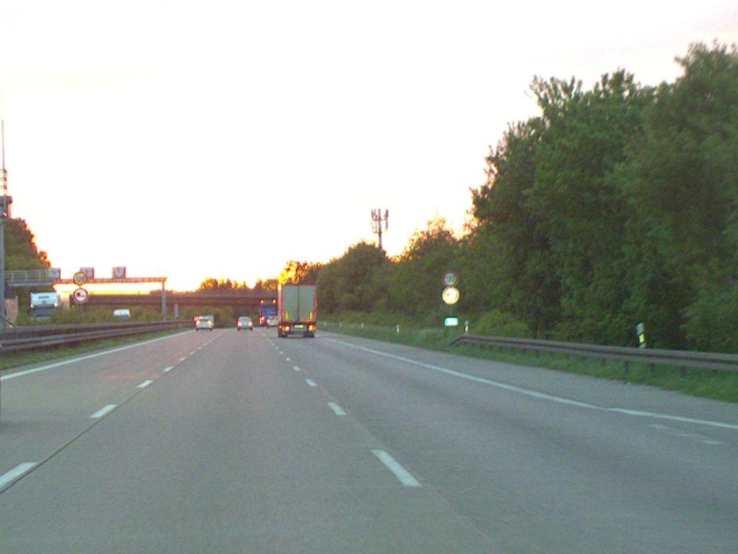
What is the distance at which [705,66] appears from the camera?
79.7 meters

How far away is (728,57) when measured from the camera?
8029cm

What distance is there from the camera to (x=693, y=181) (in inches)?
3088

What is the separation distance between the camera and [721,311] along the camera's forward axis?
72384 millimetres

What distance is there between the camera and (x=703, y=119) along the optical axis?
79581 millimetres

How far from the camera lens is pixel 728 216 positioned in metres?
79.5

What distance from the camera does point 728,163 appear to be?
257ft
